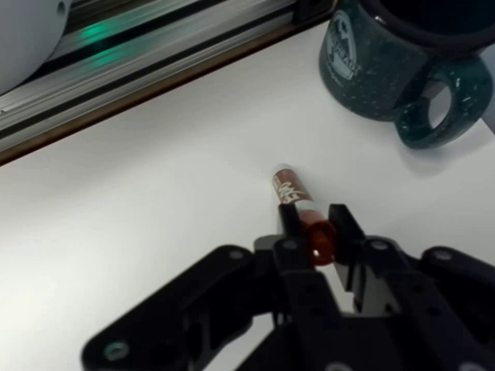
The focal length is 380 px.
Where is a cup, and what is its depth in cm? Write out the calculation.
Pixel: (382, 77)
Endpoints: (320, 74), (491, 74)
Apparent size = 491 − 320 = 171 px
True size ≈ 11.2 cm
Depth = focal length × true size ÷ apparent size = 380 × 11.2 ÷ 171 = 24.9 cm
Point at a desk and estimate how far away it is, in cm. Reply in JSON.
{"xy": [198, 149], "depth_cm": 27.1}
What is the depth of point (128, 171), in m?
0.26
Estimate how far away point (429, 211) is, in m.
0.27
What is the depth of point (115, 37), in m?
0.25
